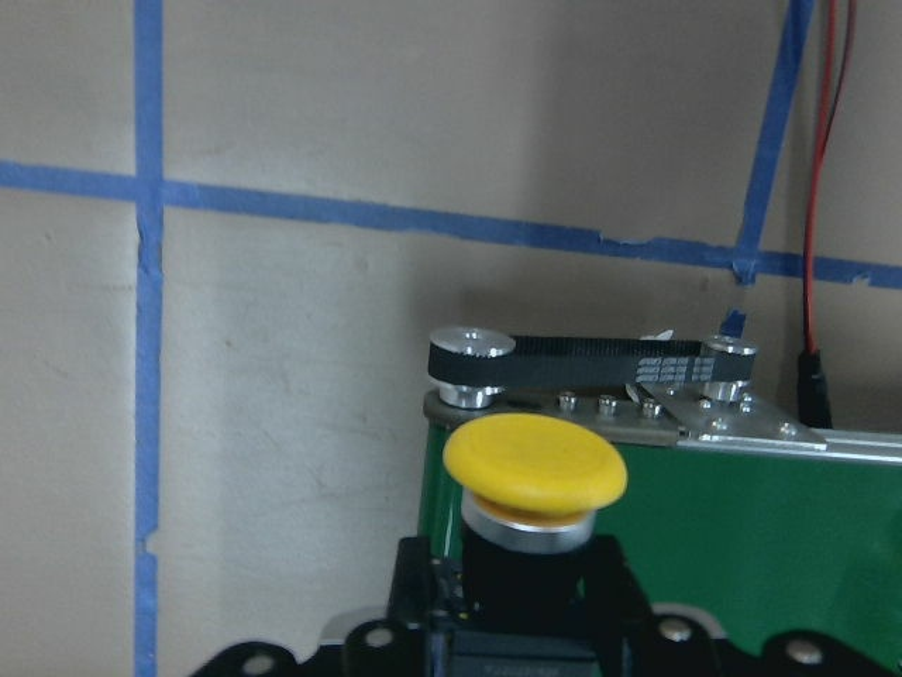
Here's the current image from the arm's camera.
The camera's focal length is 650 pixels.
### What's the span of the yellow-capped button along its longest direction?
4.0 cm

### What's the depth of the yellow-capped button in this frame?
14.2 cm

